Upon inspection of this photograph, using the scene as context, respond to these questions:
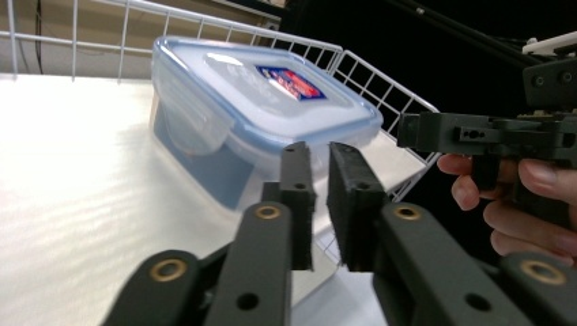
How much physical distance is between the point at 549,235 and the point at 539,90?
10.1cm

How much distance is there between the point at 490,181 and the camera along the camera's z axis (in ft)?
0.709

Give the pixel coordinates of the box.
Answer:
(259,102)

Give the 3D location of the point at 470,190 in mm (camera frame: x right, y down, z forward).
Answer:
(129, 20, 209)

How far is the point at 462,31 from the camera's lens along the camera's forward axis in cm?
98.9

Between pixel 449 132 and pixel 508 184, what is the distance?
0.100m

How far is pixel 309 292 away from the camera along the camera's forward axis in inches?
14.13

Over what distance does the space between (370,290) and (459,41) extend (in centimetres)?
95.4

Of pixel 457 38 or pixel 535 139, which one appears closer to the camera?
pixel 535 139

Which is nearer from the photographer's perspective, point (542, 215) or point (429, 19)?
point (542, 215)

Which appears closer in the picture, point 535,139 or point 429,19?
point 535,139

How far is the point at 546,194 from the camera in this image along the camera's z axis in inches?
6.41

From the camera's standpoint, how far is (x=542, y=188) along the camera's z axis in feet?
0.525

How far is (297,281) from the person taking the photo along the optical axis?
0.361 metres

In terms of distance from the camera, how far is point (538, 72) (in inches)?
8.13

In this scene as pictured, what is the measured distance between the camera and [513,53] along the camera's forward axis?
0.910 m

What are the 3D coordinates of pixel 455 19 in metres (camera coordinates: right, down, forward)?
(0.589, -0.509, 1.036)

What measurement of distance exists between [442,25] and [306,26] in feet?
1.913
